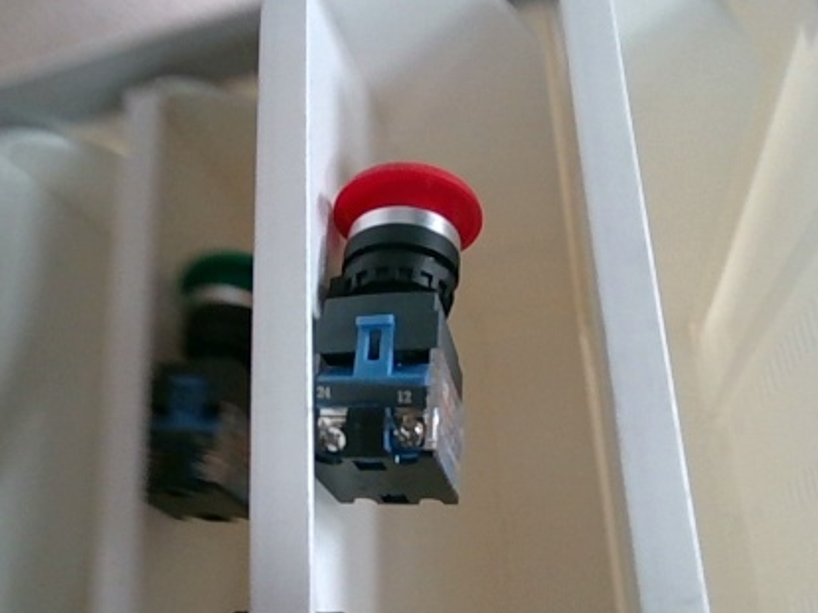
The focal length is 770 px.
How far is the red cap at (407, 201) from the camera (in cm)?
17.9
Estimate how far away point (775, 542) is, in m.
0.353
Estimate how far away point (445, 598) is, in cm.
28.5
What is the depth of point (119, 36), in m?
0.394
